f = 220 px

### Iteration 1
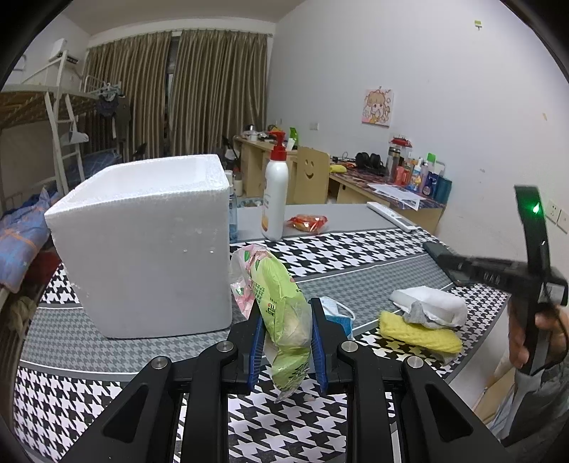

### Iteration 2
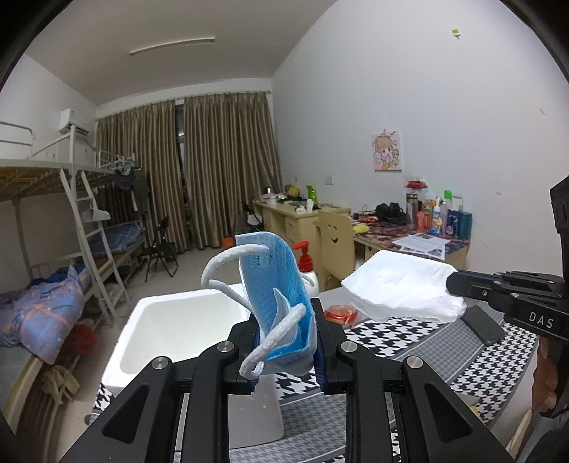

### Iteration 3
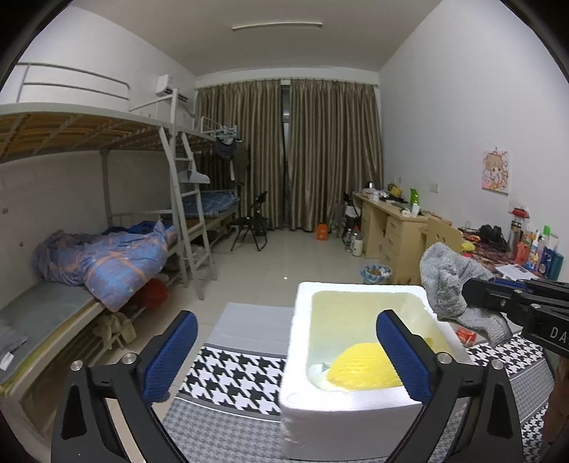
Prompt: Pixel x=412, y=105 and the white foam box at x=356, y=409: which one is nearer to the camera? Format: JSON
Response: {"value": "white foam box at x=356, y=409"}

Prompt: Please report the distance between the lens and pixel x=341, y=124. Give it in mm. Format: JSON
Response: {"value_mm": 3193}

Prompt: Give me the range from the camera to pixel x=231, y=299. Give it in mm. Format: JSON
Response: {"value_mm": 1827}

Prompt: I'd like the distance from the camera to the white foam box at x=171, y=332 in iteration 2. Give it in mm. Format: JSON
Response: {"value_mm": 283}

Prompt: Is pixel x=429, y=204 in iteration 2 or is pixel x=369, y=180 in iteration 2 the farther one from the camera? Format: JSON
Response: {"value": "pixel x=369, y=180 in iteration 2"}

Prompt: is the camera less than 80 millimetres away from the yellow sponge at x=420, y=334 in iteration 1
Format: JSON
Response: {"value": false}

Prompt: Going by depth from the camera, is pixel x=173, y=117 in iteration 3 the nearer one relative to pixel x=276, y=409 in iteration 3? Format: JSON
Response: {"value": false}

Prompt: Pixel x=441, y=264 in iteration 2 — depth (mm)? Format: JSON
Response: {"value_mm": 161}

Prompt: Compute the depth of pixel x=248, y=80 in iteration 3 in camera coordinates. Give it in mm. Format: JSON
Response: {"value_mm": 3019}

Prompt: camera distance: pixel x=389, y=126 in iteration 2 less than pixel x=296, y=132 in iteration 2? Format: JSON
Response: {"value": true}

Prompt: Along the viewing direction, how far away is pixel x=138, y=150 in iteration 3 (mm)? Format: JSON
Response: {"value_mm": 2145}

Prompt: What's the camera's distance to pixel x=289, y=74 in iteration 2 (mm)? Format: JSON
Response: {"value_mm": 2591}

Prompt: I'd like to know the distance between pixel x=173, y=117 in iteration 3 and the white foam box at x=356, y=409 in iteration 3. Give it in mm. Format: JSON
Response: {"value_mm": 2034}

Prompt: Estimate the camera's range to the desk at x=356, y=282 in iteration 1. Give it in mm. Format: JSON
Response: {"value_mm": 333}

